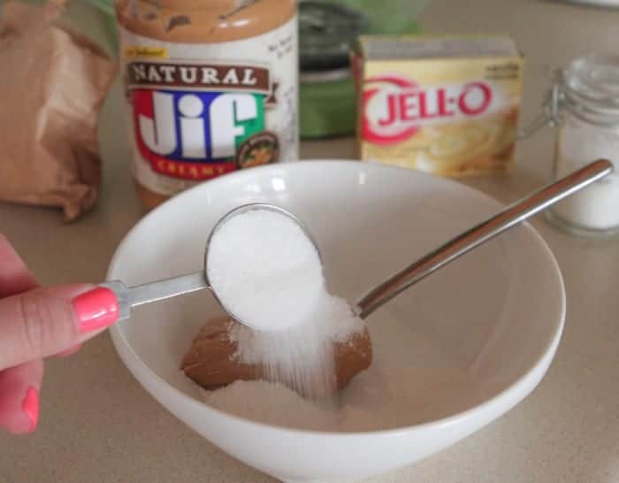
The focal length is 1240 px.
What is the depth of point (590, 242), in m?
0.621
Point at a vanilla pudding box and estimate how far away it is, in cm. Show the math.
Position in the image: (439, 103)
Edge pixels: (359, 94), (518, 111)
Size in the image = sqrt((518 - 359)^2 + (111 - 94)^2) = 160 px
Actual size ≈ 8.3 cm
Distance from the camera = focal length * actual size / size in the image = 1240 * 8.3 / 160 = 64.3 cm
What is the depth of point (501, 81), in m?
0.641
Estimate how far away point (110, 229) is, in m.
0.635
